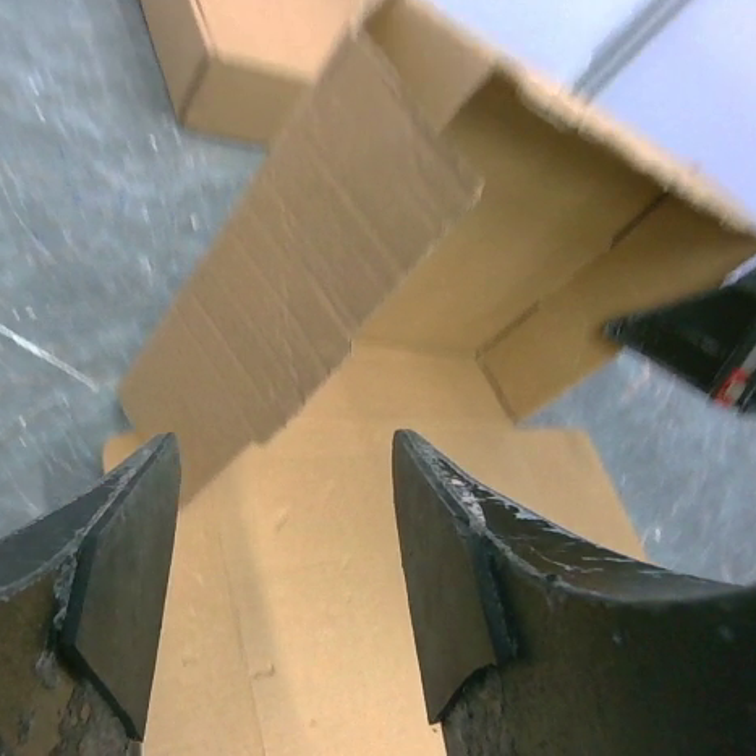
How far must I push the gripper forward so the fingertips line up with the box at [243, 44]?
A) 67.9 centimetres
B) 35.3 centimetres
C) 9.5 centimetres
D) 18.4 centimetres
B) 35.3 centimetres
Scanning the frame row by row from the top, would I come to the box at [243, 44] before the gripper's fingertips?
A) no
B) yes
B) yes
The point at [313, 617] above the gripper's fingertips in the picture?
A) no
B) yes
A) no
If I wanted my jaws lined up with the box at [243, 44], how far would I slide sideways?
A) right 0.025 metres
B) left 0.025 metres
B) left 0.025 metres
